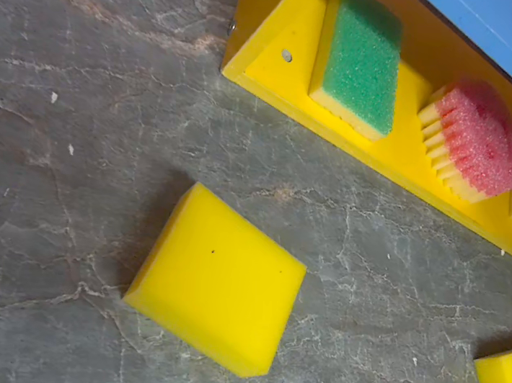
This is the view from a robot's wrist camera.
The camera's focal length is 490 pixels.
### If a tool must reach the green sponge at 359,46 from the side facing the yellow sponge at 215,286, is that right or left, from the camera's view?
left

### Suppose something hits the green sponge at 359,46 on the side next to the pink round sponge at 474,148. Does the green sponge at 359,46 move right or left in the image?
left

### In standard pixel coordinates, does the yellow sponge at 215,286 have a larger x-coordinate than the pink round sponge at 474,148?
no

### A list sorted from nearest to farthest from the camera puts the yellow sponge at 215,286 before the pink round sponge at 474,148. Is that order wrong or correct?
correct

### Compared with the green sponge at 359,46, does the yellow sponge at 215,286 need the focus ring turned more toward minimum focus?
yes

